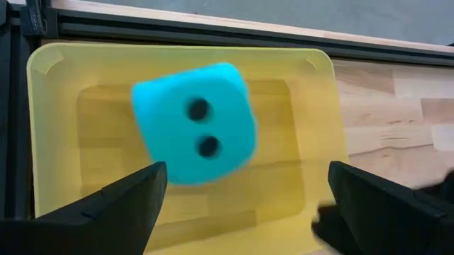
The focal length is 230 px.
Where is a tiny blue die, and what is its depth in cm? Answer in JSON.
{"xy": [194, 117], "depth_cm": 16.3}
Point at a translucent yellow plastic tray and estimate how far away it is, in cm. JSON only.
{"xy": [245, 214], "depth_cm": 25.2}
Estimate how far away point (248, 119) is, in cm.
17.5
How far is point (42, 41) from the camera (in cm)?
20.3
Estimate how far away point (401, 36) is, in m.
1.334
